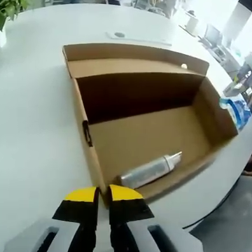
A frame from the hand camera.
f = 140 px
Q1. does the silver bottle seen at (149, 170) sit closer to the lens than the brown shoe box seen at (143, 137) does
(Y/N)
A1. Y

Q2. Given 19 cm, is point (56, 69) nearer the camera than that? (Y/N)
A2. N

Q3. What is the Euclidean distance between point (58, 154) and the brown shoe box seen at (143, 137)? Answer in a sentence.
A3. As the crow flies, point (58, 154) to the brown shoe box seen at (143, 137) is 14.8 cm.

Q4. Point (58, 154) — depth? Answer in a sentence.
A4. The depth of point (58, 154) is 18.6 cm.

